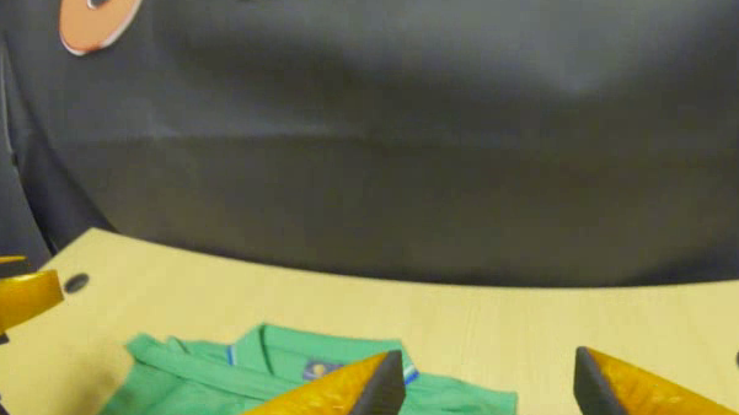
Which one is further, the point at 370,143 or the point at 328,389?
the point at 370,143

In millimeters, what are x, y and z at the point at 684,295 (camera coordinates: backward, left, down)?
(-309, -325, 116)

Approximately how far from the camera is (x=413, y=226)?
402mm

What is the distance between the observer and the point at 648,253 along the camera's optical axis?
32.9 centimetres

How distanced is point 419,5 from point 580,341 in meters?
0.37

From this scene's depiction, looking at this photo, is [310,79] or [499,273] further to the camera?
[499,273]

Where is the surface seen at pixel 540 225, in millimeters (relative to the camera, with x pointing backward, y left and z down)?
(-353, -164, 21)

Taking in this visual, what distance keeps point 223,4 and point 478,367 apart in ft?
1.56

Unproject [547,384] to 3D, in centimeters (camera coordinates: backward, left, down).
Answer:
(-26.9, -13.5, 17.0)

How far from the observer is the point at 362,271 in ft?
1.52

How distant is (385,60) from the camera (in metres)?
0.32

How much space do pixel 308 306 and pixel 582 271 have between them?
301 mm

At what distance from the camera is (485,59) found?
0.29 metres

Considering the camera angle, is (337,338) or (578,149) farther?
(337,338)

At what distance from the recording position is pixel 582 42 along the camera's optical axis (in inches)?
9.90

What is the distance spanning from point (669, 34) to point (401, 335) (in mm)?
390

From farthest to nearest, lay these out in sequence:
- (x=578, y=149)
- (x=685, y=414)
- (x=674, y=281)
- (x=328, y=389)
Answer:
(x=674, y=281)
(x=578, y=149)
(x=328, y=389)
(x=685, y=414)

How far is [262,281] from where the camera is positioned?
1.540 ft

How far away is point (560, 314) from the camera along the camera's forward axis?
0.34 meters

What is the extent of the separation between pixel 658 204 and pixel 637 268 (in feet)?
0.31

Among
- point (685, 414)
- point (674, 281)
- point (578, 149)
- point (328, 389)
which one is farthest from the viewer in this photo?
point (674, 281)

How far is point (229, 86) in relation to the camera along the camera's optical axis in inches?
15.33

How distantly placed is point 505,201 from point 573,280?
0.452 ft
